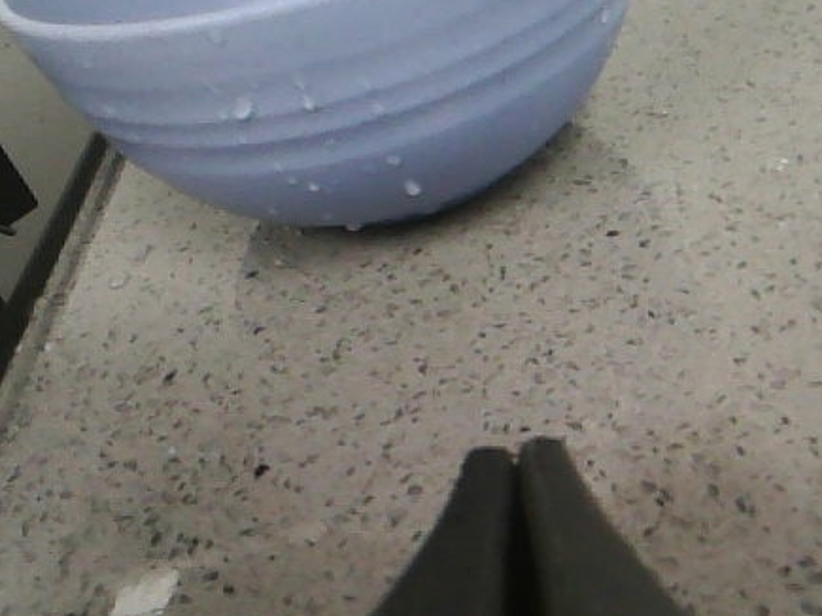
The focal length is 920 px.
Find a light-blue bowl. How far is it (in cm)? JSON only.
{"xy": [339, 6], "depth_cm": 15.6}
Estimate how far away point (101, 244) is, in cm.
25.5
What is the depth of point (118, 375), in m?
0.208
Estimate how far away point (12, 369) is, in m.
0.217
